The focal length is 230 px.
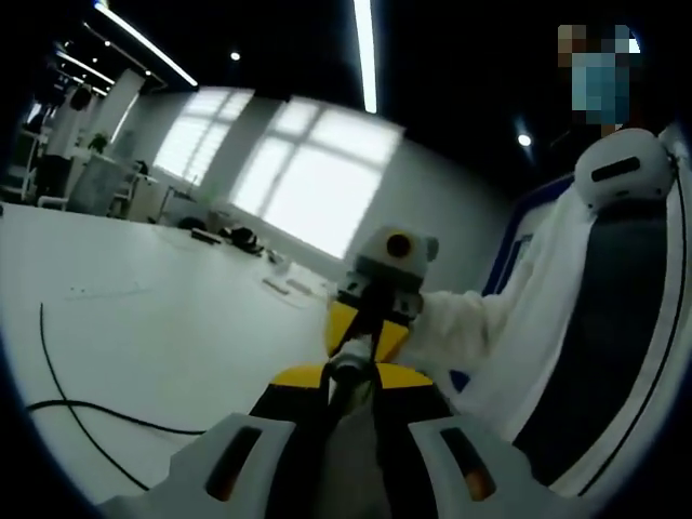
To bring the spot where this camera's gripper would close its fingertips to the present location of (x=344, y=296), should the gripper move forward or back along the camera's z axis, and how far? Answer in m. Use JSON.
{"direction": "forward", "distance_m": 0.078}

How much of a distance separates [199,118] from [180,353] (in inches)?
157.63

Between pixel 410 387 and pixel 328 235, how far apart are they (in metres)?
2.485

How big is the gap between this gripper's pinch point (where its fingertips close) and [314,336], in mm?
743

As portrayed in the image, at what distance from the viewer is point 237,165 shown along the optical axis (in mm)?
2580

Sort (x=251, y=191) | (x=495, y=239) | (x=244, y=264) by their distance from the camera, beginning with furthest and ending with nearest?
(x=251, y=191), (x=495, y=239), (x=244, y=264)

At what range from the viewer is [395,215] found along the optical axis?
243.4 cm

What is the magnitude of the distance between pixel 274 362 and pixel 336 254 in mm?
2027

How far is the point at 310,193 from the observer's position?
252.9cm

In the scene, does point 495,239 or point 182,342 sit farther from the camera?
point 495,239

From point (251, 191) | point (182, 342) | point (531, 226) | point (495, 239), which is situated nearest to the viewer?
point (182, 342)

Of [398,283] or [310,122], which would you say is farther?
[310,122]

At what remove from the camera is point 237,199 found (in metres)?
2.608

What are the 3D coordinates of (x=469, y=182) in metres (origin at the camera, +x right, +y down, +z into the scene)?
(1.429, -0.934, 2.322)

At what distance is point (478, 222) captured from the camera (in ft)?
7.637

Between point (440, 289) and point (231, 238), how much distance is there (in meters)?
2.132

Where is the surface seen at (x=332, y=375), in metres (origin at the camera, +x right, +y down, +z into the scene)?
(-0.008, 0.058, 0.104)

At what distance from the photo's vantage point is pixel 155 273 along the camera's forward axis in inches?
21.78

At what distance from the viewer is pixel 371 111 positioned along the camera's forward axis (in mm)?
2158

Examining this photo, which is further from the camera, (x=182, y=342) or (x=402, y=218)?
(x=402, y=218)

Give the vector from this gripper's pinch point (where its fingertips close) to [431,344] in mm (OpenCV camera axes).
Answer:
(137, 83, 235)

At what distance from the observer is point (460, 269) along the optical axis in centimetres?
236.4

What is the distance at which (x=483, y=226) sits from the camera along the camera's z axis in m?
2.320

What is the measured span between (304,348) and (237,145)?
118.01 inches

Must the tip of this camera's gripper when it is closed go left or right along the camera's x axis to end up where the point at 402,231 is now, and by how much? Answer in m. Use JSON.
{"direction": "right", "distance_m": 0.053}

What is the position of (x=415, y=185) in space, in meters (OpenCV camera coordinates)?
(0.749, -0.851, 2.397)

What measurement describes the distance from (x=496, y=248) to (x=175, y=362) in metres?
2.910
